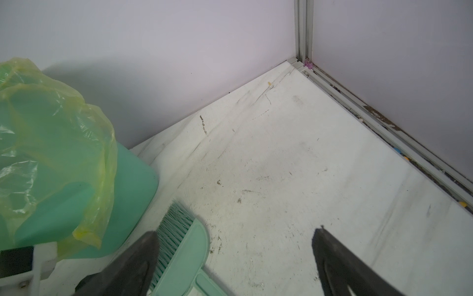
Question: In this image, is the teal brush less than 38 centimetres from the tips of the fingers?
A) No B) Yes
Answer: B)

